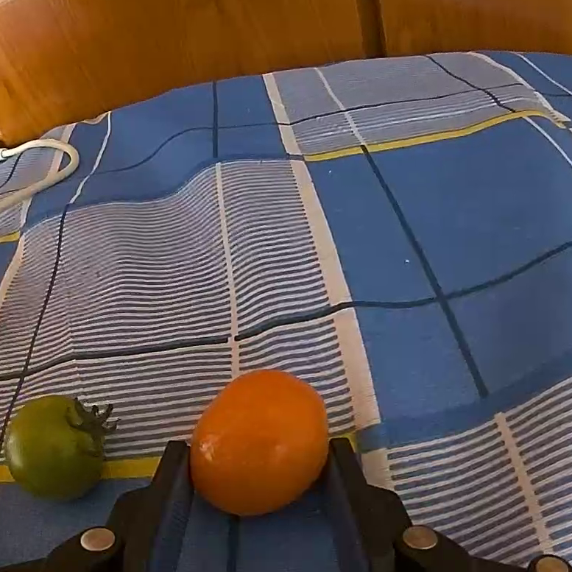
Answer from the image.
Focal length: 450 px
Query: If the image were mirrored left-to-right, which side would the orange located at (260, 441) be on relative to the green tomato located at (55, 457), left or right?
Options: left | right
Result: left
Query: Which image half, left or right, should the arm drop a lid in so it shares a side with the green tomato located at (55, 457)?
Options: left | right
Result: left
